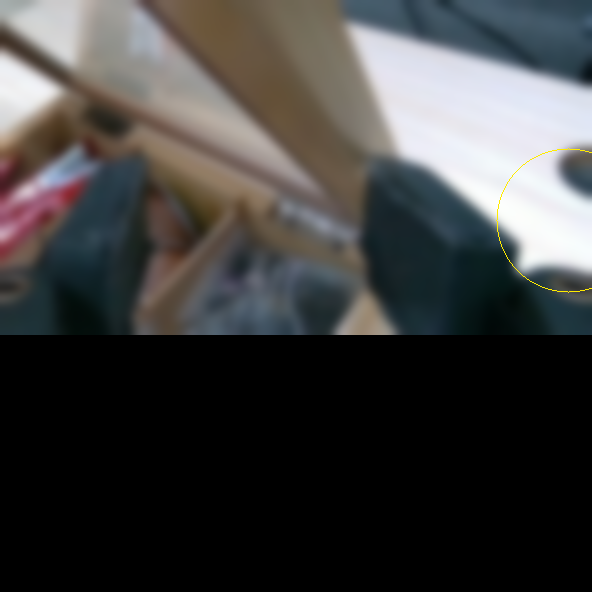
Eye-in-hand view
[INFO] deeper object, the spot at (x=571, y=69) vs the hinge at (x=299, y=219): spot at (x=571, y=69)
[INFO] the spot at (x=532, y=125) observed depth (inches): 15.4
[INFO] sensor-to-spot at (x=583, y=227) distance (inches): 13.0
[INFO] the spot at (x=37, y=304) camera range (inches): 2.3
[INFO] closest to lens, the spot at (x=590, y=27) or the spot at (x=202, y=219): spot at (x=202, y=219)
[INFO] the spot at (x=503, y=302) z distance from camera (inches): 2.9
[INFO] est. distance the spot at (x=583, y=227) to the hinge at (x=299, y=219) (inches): 7.2
